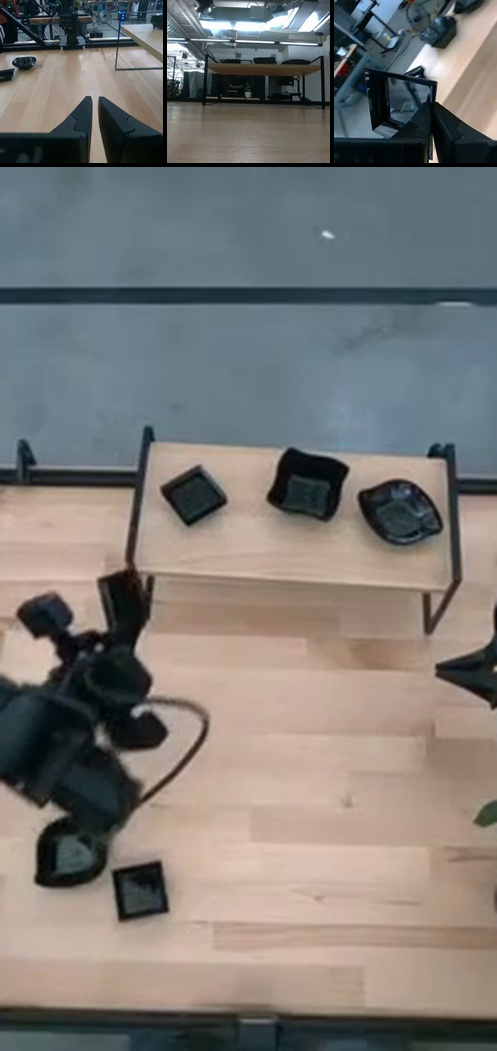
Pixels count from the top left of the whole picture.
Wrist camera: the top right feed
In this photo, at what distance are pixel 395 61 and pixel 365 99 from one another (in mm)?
976

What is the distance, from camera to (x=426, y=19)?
8.288ft

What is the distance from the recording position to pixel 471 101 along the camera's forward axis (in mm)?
420

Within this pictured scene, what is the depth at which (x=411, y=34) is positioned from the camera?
3140mm

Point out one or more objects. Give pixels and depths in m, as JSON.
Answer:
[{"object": "small square black plate", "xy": [401, 101], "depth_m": 0.127}]

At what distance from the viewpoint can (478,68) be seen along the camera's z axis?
46.5 cm

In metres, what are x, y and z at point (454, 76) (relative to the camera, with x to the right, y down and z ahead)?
(0.079, -0.010, 0.301)

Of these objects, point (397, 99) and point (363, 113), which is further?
point (363, 113)

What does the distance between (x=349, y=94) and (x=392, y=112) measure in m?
3.20

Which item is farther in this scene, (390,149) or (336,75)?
(336,75)

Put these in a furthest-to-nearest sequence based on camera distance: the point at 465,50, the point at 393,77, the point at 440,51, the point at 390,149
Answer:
1. the point at 440,51
2. the point at 465,50
3. the point at 393,77
4. the point at 390,149

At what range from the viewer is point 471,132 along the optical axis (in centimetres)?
6.4

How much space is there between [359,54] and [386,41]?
88.7 centimetres

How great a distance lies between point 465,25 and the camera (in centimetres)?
37.1

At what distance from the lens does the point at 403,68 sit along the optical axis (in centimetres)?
256.1

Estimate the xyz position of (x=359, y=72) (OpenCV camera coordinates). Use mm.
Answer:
(-1068, -167, 2749)

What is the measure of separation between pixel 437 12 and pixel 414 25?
21.06 inches

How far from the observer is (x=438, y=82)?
1.057 ft
